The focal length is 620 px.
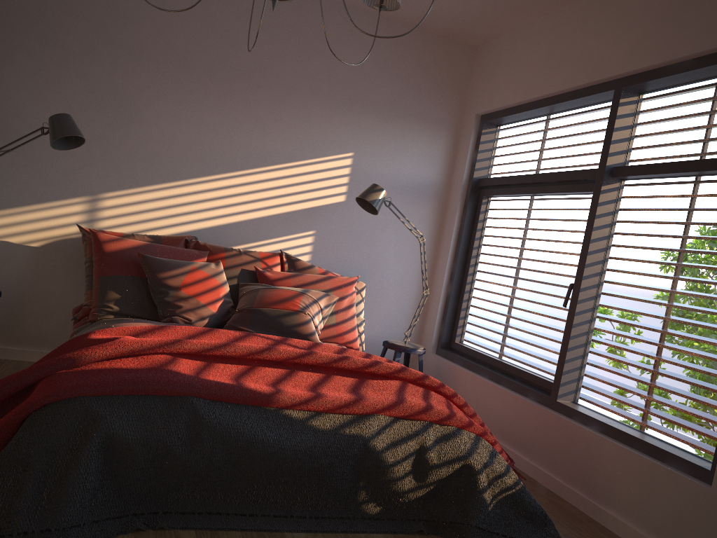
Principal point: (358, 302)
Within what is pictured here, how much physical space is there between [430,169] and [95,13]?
263 centimetres

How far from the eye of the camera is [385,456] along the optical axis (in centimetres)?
260

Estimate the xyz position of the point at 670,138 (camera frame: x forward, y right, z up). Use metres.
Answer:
(3.28, 1.65, 0.87)

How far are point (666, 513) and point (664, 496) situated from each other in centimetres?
8

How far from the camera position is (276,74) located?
4515mm

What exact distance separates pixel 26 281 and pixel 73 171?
0.80 meters

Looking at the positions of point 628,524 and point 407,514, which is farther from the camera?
point 628,524

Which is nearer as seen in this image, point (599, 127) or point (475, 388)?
point (599, 127)

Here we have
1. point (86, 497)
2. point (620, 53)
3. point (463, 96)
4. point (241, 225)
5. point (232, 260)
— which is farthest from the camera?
point (463, 96)

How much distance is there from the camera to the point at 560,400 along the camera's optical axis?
3.65 metres

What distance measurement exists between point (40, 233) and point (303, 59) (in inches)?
87.0

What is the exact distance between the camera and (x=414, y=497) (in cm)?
265

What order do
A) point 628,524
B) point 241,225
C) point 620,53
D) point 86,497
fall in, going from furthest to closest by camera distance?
point 241,225
point 620,53
point 628,524
point 86,497

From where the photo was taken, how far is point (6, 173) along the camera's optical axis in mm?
4021

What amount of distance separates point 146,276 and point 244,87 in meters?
1.64

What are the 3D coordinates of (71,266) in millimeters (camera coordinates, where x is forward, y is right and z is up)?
(4231, -1957, 250)

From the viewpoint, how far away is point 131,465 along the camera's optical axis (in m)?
2.22

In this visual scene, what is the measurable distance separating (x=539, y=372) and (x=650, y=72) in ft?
6.10

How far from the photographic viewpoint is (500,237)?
464 cm

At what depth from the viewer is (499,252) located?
4.63m

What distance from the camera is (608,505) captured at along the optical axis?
3.10m

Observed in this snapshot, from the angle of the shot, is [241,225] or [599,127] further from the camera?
[241,225]

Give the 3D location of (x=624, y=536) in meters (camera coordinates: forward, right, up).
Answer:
(2.97, 1.28, -1.12)
